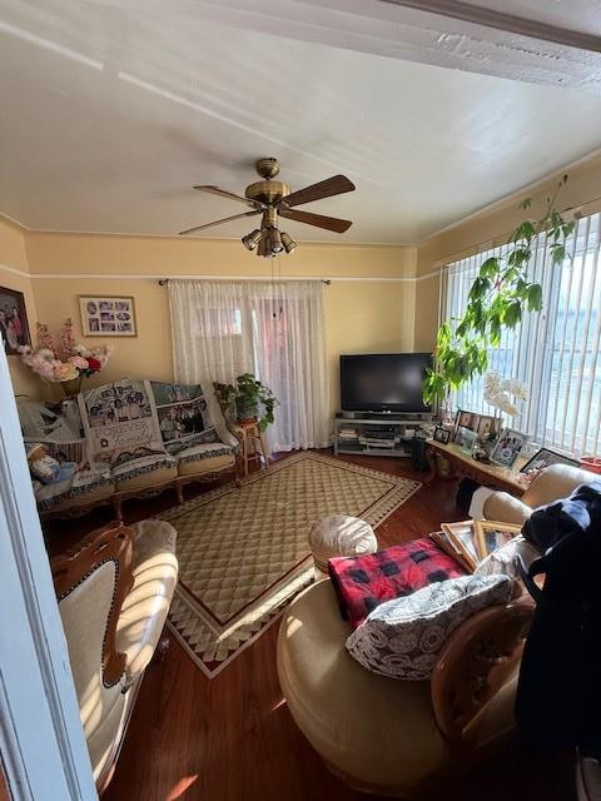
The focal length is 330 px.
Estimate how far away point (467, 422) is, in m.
2.836
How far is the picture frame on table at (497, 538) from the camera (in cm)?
148.9
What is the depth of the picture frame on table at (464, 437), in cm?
279.0
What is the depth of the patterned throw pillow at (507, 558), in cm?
109.6
